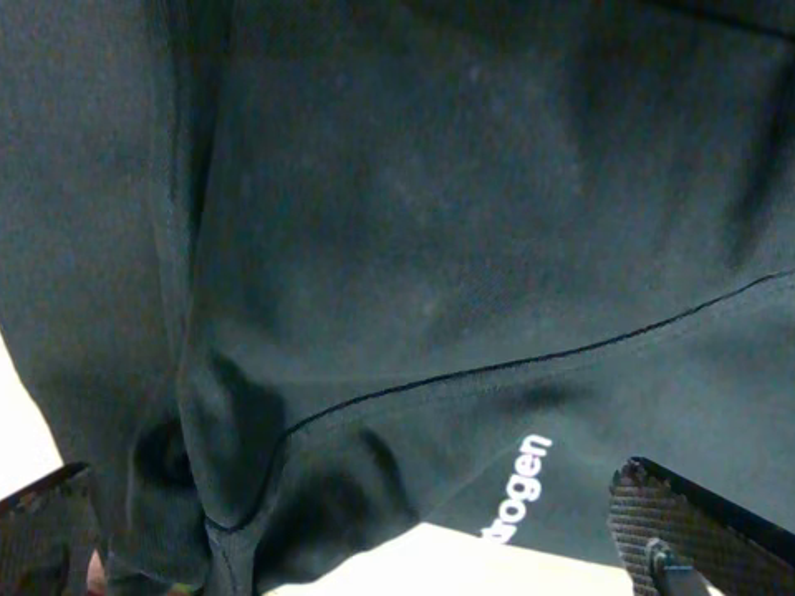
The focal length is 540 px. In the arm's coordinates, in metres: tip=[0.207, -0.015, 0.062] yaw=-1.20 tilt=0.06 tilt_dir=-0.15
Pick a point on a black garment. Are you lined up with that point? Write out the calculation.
Black garment: pixel (383, 234)
Spot straight below the gripper: (348, 328)
Offset right in the picture: about 0.009 m
Offset up in the picture: about 0.026 m
Picture right, in the arm's axes = (cos(yaw), sin(yaw)) = (cos(-1.20), sin(-1.20)) = (0.362, -0.932)
Picture up, in the arm's axes = (-sin(yaw), cos(yaw)) = (0.932, 0.362)
Move = offset right * picture right + offset up * picture up = 0.009 * (0.362, -0.932) + 0.026 * (0.932, 0.362) = (0.027, 0.001) m
Target = tip + move = (0.207, -0.015) + (0.027, 0.001) = (0.234, -0.014) m
Distance to move = sqrt(0.027^2 + 0.001^2) = 0.027 m
Lined up (within 0.02 m)? 0.027 >= 0.02, so no
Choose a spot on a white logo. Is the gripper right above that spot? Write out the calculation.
White logo: pixel (524, 485)
Spot straight below the gripper: (348, 328)
Offset right in the picture: about 0.060 m
Offset up in the picture: about -0.061 m
Picture right, in the arm's axes = (cos(yaw), sin(yaw)) = (cos(-1.20), sin(-1.20)) = (0.362, -0.932)
Picture up, in the arm's axes = (-sin(yaw), cos(yaw)) = (0.932, 0.362)
Move = offset right * picture right + offset up * picture up = 0.060 * (0.362, -0.932) + (-0.061) * (0.932, 0.362) = (-0.035, -0.078) m
Target = tip + move = (0.207, -0.015) + (-0.035, -0.078) = (0.172, -0.093) m
Distance to move = sqrt((-0.035)^2 + (-0.078)^2) = 0.085 m
Lined up (within 0.02 m)? 0.085 >= 0.02, so no
